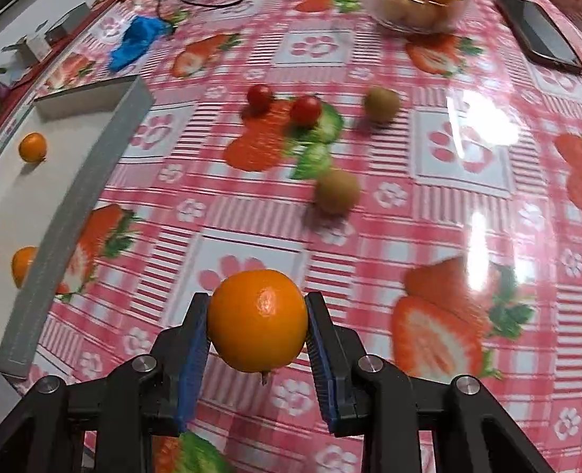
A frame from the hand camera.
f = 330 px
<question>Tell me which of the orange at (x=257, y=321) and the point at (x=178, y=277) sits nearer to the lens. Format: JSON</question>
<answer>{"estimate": "orange at (x=257, y=321)"}</answer>
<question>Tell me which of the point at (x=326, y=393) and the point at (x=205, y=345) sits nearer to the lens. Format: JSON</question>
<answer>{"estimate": "point at (x=326, y=393)"}</answer>
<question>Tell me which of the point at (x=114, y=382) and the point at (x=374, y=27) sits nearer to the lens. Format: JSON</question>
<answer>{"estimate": "point at (x=114, y=382)"}</answer>
